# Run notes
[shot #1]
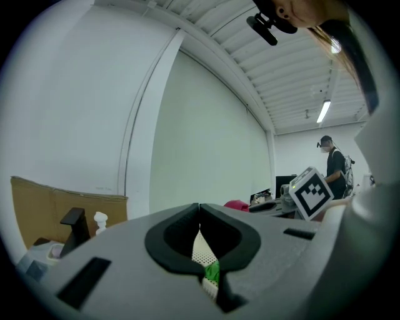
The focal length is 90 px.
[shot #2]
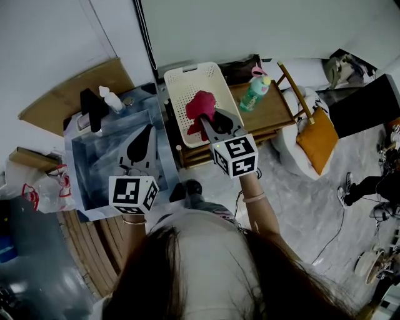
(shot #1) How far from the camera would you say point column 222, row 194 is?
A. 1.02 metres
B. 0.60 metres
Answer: A
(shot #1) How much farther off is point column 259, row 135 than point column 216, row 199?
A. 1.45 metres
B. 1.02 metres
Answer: A
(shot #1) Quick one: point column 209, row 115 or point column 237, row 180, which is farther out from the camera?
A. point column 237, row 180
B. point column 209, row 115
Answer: A
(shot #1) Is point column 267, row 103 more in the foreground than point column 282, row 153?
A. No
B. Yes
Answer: B
